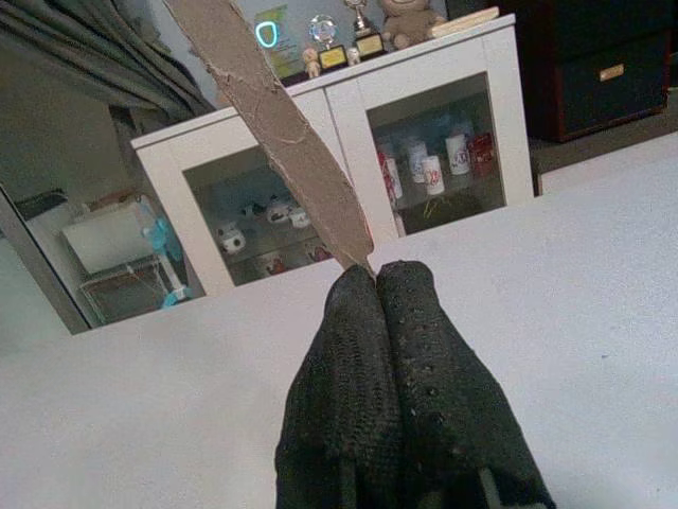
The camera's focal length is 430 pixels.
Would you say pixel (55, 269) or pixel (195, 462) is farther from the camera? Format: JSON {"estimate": "pixel (55, 269)"}
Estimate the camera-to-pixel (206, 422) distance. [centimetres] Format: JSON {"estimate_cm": 31.4}
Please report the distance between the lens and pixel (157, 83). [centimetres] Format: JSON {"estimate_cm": 94.7}
